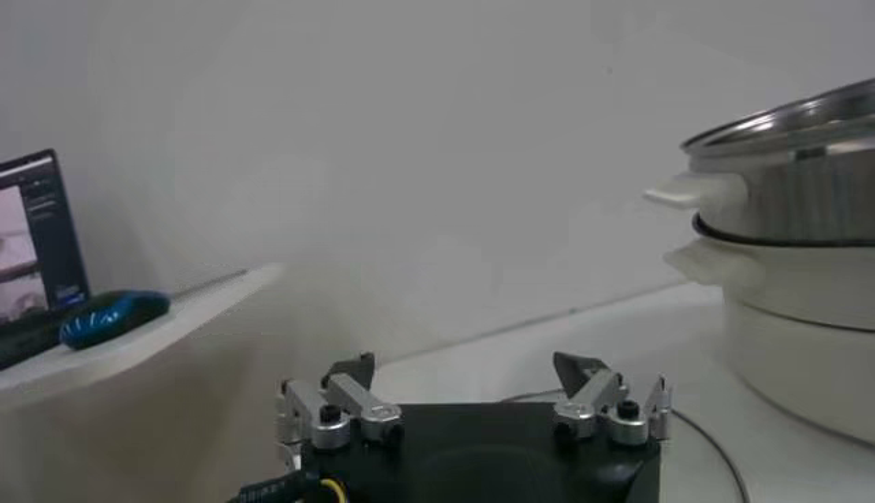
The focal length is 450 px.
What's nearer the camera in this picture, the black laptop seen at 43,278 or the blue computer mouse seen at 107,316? Looks like the blue computer mouse.
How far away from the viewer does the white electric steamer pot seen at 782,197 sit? I'd estimate 28.5cm.
